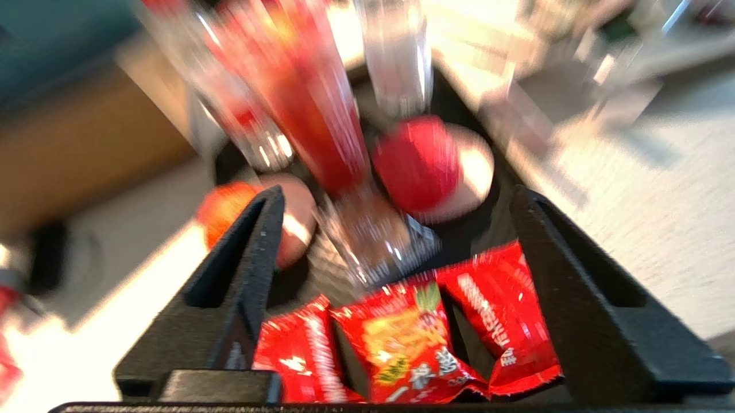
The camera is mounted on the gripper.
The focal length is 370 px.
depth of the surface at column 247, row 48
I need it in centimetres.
roughly 24.3 cm
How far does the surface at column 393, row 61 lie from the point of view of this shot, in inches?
roughly 15.1 in
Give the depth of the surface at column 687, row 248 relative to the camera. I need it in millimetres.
roughly 282 mm
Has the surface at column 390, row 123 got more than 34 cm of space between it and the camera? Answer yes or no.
yes
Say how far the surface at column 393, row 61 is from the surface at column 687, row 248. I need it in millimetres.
roughly 301 mm
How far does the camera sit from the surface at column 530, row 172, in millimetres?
roughly 343 mm
